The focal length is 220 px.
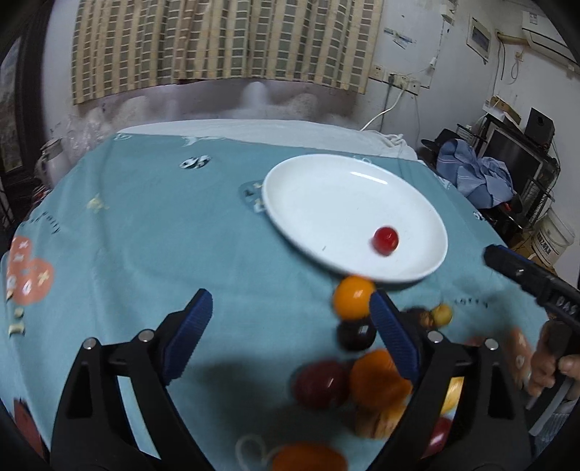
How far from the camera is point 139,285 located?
170 millimetres

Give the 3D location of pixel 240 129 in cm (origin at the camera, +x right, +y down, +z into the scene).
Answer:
(-12.0, -24.7, 49.8)

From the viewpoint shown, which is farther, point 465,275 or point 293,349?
point 465,275

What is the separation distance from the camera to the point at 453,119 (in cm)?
101.0

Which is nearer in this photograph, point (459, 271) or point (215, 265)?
point (215, 265)

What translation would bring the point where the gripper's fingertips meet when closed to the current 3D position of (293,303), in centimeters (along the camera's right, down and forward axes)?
(0.3, 3.0, 5.8)

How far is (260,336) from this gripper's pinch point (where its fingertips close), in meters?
0.064

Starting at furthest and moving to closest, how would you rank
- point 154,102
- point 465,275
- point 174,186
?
point 154,102
point 174,186
point 465,275

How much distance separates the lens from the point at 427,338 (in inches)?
2.60

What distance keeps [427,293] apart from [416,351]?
0.184 metres

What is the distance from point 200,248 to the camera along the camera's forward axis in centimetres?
21.8

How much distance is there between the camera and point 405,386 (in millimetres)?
97

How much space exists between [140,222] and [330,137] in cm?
46.3

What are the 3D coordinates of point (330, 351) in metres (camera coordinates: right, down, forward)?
(0.033, 0.099, 0.159)

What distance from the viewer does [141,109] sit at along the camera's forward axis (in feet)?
2.588

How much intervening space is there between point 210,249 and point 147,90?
1.038m

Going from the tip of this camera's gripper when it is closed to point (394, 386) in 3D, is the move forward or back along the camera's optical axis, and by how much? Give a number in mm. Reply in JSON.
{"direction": "back", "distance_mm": 33}

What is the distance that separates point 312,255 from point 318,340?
7.5cm

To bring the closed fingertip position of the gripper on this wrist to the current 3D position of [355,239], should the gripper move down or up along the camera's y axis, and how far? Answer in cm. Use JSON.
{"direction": "up", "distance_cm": 2.3}

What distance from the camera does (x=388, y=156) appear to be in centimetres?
46.5

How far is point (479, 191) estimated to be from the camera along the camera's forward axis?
725mm

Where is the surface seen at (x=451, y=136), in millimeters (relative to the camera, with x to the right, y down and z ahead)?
(857, -497, 875)

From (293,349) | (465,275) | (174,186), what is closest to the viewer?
(293,349)

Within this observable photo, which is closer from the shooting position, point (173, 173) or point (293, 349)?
point (293, 349)

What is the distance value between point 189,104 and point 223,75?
0.264m

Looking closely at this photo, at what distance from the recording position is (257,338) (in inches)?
6.32

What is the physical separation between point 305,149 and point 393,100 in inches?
36.25
